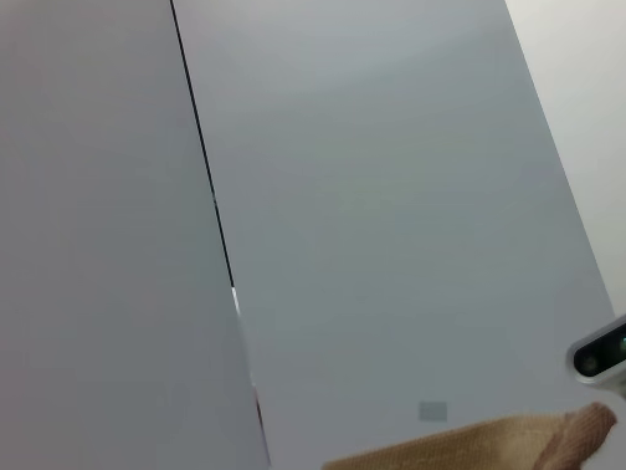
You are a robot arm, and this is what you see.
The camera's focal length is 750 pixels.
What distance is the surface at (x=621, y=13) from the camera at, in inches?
Its depth is about 71.6 inches.
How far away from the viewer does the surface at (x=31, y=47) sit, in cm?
About 71.8 centimetres from the camera.
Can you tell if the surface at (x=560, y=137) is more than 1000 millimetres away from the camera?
Yep
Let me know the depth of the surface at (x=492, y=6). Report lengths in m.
Around 0.809 metres.
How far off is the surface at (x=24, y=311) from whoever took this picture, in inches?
23.6 inches from the camera.
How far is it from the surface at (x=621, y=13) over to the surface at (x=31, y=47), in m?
Looks like 1.526 metres.
